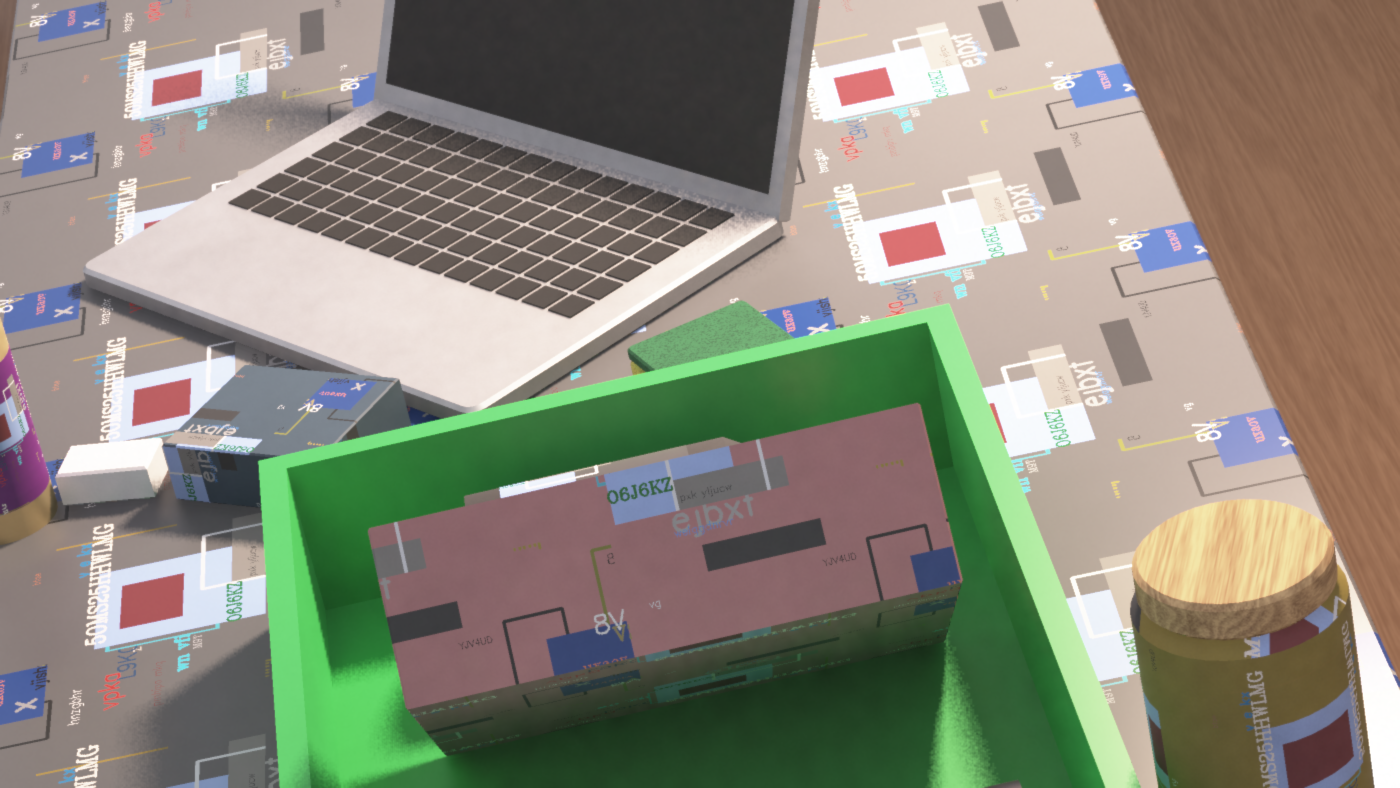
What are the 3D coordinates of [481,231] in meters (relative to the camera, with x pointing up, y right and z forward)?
(0.080, -0.108, 2.034)

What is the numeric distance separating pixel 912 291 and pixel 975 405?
259mm

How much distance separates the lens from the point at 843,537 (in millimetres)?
1495

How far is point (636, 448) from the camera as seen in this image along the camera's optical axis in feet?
5.74

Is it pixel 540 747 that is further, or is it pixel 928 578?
pixel 540 747

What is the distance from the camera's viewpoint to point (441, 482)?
1.75 m

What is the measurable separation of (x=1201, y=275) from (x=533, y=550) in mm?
498

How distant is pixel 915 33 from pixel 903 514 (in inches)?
28.14

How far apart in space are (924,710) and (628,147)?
522mm

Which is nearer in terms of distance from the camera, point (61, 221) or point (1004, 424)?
point (1004, 424)

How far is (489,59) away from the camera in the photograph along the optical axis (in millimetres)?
2131

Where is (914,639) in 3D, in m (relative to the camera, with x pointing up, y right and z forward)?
(-0.097, 0.085, 1.627)

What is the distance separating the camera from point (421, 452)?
1739 mm

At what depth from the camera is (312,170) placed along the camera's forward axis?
6.996ft

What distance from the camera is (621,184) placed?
2.05 meters

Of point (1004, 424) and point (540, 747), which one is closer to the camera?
point (540, 747)

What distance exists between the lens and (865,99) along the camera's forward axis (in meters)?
2.11
